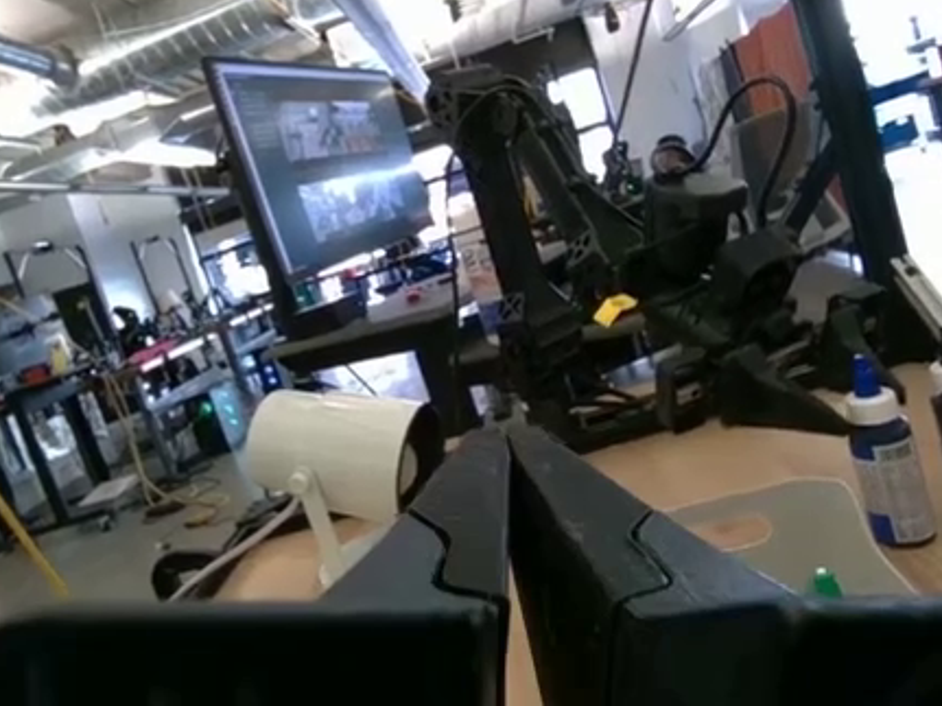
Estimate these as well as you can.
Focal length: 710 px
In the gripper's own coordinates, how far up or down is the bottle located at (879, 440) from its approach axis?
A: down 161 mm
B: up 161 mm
A
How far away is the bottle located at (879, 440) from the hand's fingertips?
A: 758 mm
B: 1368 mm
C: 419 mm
C
